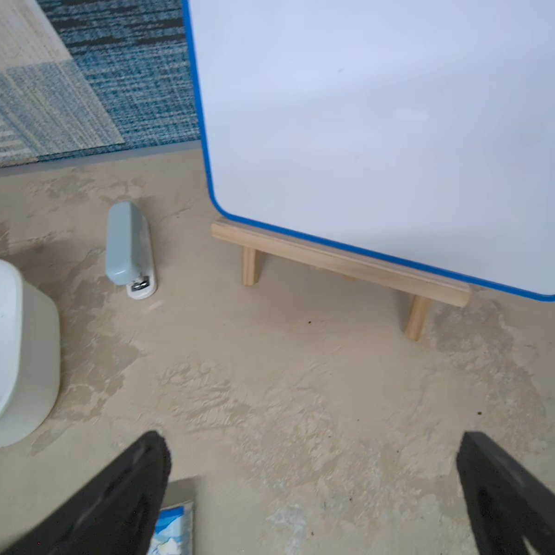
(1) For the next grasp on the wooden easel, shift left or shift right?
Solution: right
